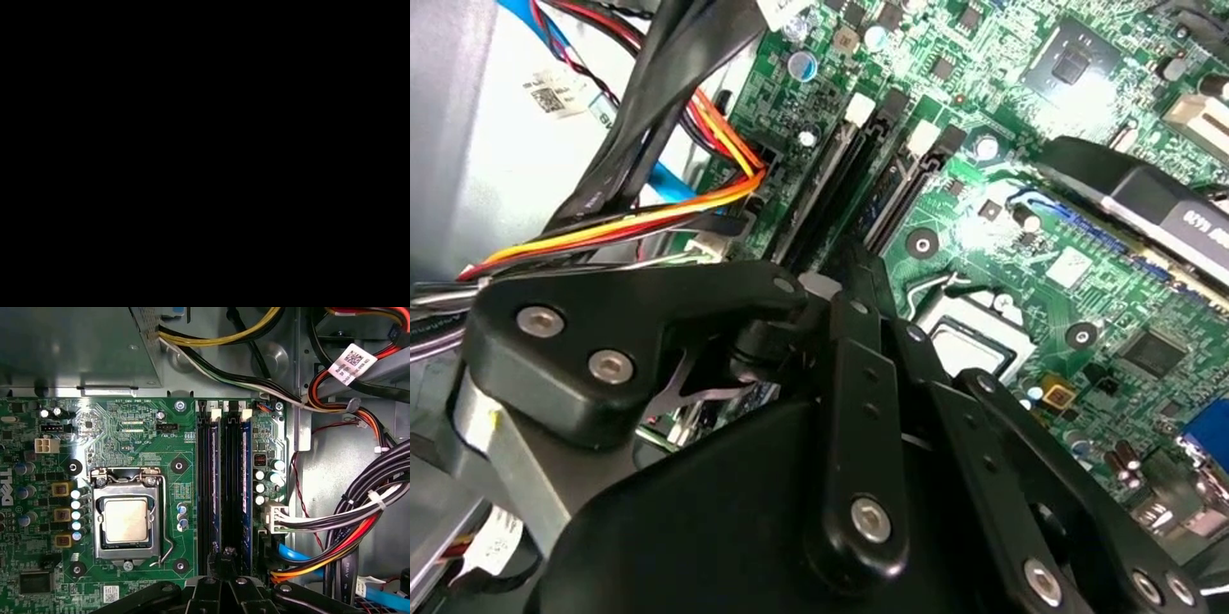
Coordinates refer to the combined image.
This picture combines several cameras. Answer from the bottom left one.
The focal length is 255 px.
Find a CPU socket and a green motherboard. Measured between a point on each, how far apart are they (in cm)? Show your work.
CPU socket: pixel (126, 521), depth: about 18.0 cm
Green motherboard: pixel (135, 429), depth: about 18.4 cm
Offset in the image plane: about 6.6 cm
Depth offset = 18.4 - 18.0 = 0.4 cm
Distance = sqrt(offset in the image plane^2 + depth offset^2) = sqrt(6.6^2 + 0.4^2) = 6.6 cm
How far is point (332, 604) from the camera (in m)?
0.089
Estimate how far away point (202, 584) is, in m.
0.105
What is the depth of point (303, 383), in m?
0.196
